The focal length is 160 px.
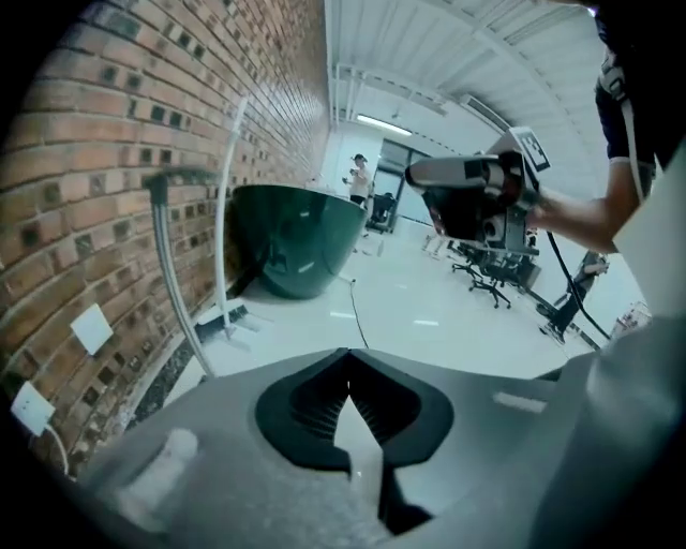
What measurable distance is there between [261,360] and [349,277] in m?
1.028

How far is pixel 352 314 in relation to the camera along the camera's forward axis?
103.4 centimetres

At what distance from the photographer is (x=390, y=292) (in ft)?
4.723

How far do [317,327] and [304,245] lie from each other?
470 mm

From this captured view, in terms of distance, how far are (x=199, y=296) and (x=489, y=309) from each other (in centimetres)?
258.1

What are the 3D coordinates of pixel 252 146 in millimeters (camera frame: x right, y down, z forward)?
(-510, -685, 691)

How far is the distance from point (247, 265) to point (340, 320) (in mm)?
724

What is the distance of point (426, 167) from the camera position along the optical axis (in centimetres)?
13.8

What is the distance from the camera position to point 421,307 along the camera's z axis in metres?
1.301

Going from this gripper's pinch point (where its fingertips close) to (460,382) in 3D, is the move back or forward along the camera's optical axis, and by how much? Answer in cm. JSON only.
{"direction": "back", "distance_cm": 5.7}

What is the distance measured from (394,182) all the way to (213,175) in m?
4.672

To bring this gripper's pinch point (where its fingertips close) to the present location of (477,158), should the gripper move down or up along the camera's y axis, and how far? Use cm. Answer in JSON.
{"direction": "up", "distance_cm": 16.4}

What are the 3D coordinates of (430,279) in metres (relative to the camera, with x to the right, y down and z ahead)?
(1.113, 0.113, 1.983)

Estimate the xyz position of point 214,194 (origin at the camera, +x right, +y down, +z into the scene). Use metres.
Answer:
(-0.555, -0.325, 0.545)

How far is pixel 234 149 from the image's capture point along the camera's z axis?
1.836 ft

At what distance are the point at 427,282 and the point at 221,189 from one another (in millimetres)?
2044

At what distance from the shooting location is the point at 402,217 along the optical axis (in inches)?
164.62

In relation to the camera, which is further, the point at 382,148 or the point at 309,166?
the point at 382,148

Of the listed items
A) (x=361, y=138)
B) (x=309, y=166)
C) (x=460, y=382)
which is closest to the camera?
(x=460, y=382)

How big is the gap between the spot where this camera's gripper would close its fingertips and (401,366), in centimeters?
3.8

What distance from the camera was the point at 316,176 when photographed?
9.541 feet

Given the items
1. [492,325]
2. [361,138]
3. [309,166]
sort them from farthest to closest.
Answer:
[361,138] > [309,166] > [492,325]

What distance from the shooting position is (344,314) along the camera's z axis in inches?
40.08

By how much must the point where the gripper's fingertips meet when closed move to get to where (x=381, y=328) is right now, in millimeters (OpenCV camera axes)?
(215, 308, 856)

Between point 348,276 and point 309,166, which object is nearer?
point 348,276

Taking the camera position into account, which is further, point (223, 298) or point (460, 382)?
point (223, 298)

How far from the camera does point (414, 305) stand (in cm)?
131.0
